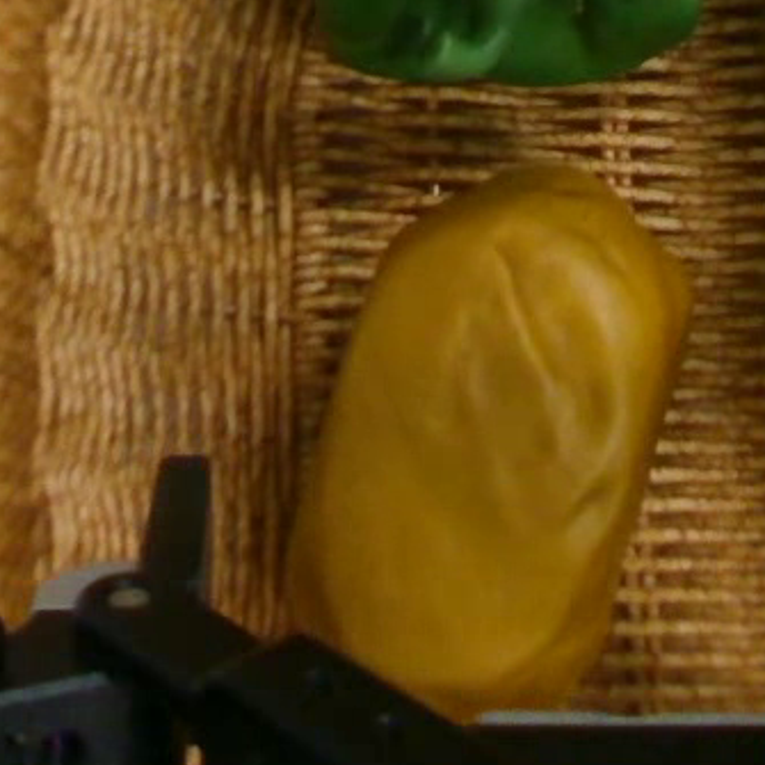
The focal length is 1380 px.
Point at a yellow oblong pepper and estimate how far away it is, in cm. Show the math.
Position in the image: (498, 435)
Endpoints: (331, 396), (644, 479)
Apparent span = √((644 − 331)² + (479 − 396)²) = 324 px
True span ≈ 4.7 cm
Depth = focal length × true span ÷ apparent span = 1380 × 4.7 ÷ 324 = 20.0 cm
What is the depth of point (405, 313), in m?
0.207
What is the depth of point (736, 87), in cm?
25.9
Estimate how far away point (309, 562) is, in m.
0.207
